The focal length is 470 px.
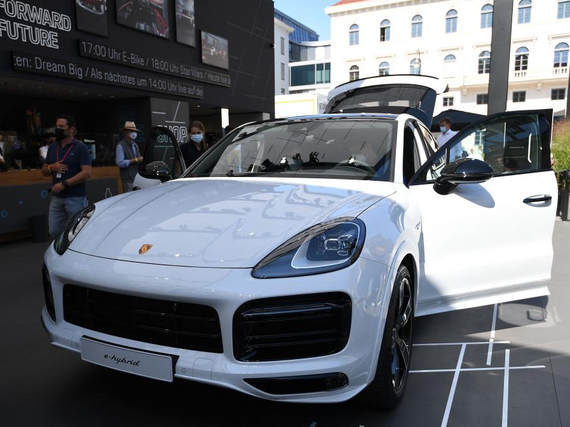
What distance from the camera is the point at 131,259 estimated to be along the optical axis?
1.95m

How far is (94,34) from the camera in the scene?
405 inches

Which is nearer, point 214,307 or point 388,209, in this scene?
point 214,307

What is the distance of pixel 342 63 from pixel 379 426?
47126 millimetres

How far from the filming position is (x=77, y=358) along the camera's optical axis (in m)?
2.97

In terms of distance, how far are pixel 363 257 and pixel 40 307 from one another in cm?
335

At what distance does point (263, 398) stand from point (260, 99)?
16.4 m

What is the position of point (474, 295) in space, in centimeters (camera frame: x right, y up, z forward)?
(117, -51, 287)

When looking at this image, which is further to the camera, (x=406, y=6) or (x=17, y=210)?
(x=406, y=6)

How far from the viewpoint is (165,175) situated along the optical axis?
11.1 ft

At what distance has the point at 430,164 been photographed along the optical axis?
2.75 meters

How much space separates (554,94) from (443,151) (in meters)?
44.4

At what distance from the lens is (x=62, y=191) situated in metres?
4.66

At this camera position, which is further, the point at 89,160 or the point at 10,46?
the point at 10,46

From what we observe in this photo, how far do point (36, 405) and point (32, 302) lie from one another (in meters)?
2.07

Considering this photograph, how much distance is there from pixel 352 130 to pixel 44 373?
2.42 metres

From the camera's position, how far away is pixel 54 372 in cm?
278

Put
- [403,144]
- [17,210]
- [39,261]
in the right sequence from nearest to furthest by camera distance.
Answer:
[403,144]
[39,261]
[17,210]

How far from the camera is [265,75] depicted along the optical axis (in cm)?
1768

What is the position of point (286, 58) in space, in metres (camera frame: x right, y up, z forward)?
(0.16, 19.68, 58.85)

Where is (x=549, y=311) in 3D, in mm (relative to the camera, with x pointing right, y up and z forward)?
(2102, -776, 3709)

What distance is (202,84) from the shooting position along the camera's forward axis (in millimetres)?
14137

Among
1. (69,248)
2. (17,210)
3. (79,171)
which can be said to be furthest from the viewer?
(17,210)
